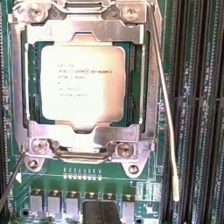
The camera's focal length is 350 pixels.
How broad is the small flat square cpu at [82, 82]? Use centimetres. roughly 4.3 centimetres
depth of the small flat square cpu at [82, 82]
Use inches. Its depth is about 6.9 inches.
